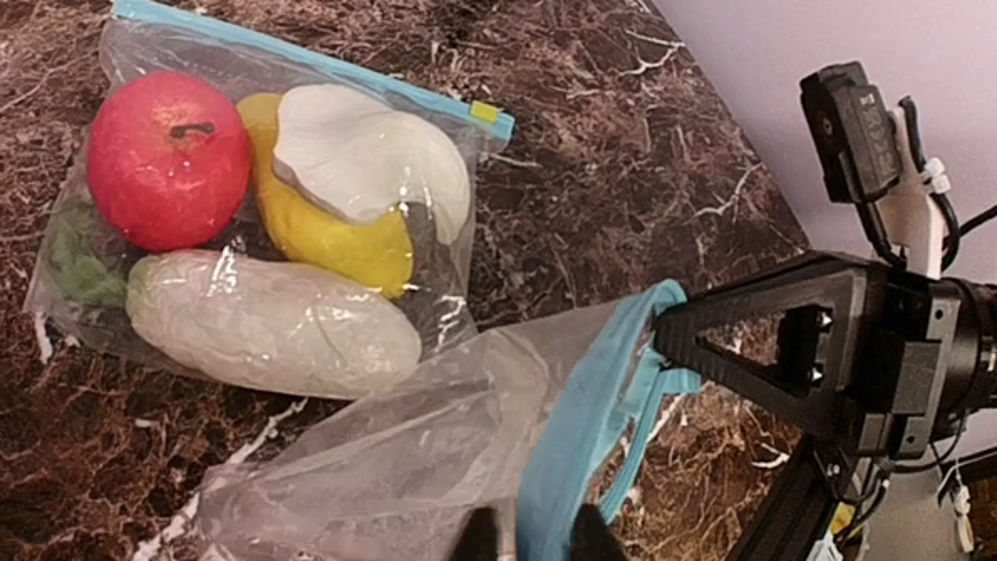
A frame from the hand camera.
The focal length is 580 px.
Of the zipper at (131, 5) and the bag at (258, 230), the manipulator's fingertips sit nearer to the bag.
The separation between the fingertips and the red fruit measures 193 mm.
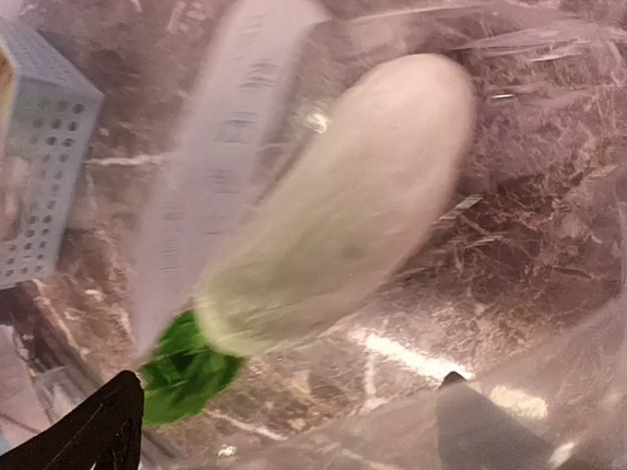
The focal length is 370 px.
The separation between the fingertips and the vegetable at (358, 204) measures 60 mm.
